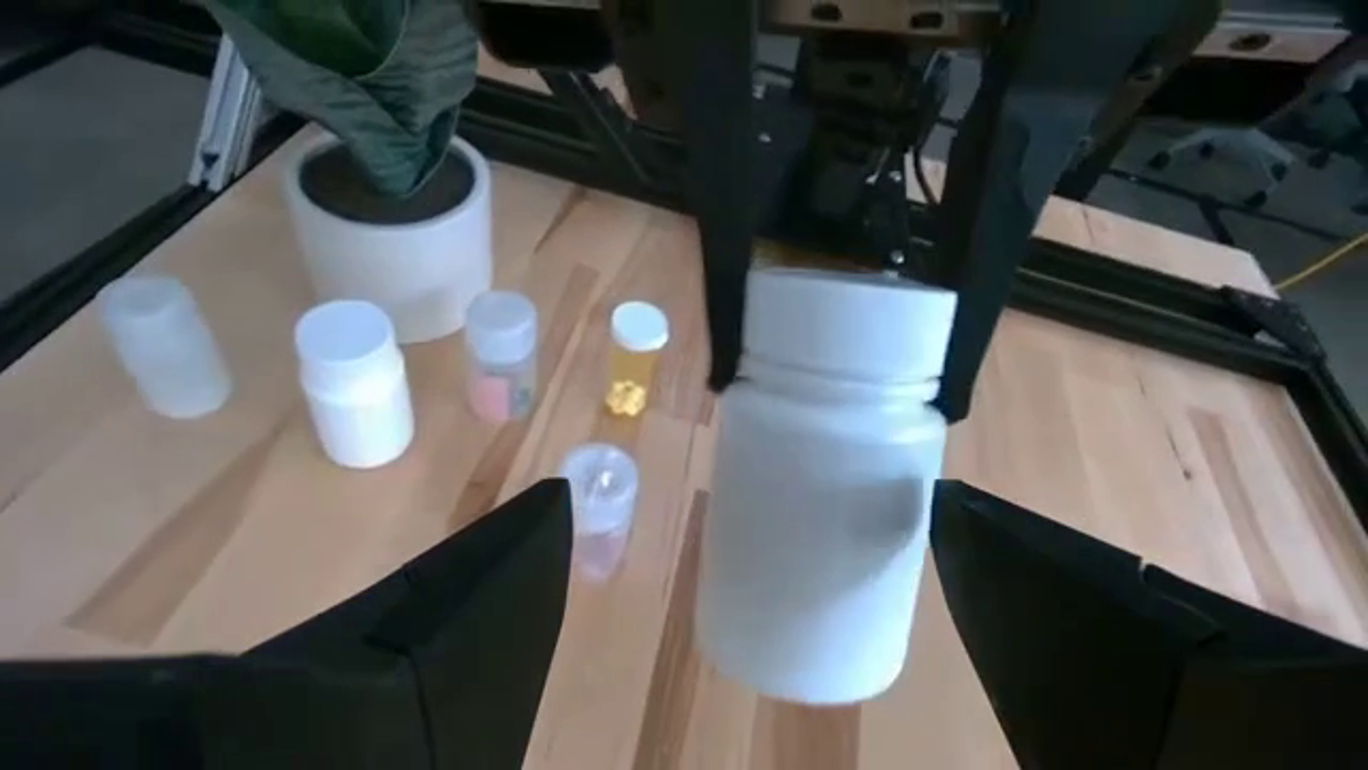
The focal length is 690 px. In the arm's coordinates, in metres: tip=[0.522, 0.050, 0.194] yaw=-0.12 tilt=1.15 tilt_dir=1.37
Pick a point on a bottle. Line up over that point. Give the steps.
Bottle: at (834, 426)
Spot straight below the gripper: (742, 554)
Offset right in the image ≈ 0.010 m
Offset up in the image ≈ 0.009 m
Image right, in the arm's axes = (cos(yaw), sin(yaw)) = (cos(-0.12), sin(-0.12)) = (0.993, -0.120)
Image up, in the arm's axes = (-sin(yaw), cos(yaw)) = (0.120, 0.993)
Move = offset right × image right + offset up × image up = 0.010 × (0.993, -0.120) + 0.009 × (0.120, 0.993) = (0.011, 0.008) m
Target = tip + move = (0.522, 0.050) + (0.011, 0.008) = (0.533, 0.058) m
Length of the move = √(0.011² + 0.008²) = 0.014 m
Lined up to begin with (within 0.02 m)? 0.014 < 0.02, so yes
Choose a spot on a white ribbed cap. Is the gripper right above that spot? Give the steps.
White ribbed cap: at (843, 324)
Spot straight below the gripper: (742, 554)
Offset right in the image ≈ 0.009 m
Offset up in the image ≈ 0.020 m
Image right, in the arm's axes = (cos(yaw), sin(yaw)) = (cos(-0.12), sin(-0.12)) = (0.993, -0.120)
Image up, in the arm's axes = (-sin(yaw), cos(yaw)) = (0.120, 0.993)
Move = offset right × image right + offset up × image up = 0.009 × (0.993, -0.120) + 0.020 × (0.120, 0.993) = (0.011, 0.019) m
Target = tip + move = (0.522, 0.050) + (0.011, 0.019) = (0.533, 0.069) m
Length of the move = √(0.011² + 0.019²) = 0.022 m
Lined up (within 0.02 m)? 0.022 ≥ 0.02, so no
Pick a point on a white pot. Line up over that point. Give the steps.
White pot: at (415, 268)
Spot straight below the gripper: (742, 554)
Offset right in the image ≈ -0.125 m
Offset up in the image ≈ 0.208 m
Image right, in the arm's axes = (cos(yaw), sin(yaw)) = (cos(-0.12), sin(-0.12)) = (0.993, -0.120)
Image up, in the arm's axes = (-sin(yaw), cos(yaw)) = (0.120, 0.993)
Move = offset right × image right + offset up × image up = -0.125 × (0.993, -0.120) + 0.208 × (0.120, 0.993) = (-0.099, 0.222) m
Target = tip + move = (0.522, 0.050) + (-0.099, 0.222) = (0.423, 0.272) m
Length of the move = √((-0.099)² + 0.222²) = 0.243 m
Lined up to begin with (within 0.02 m)? 0.243 ≥ 0.02, so no
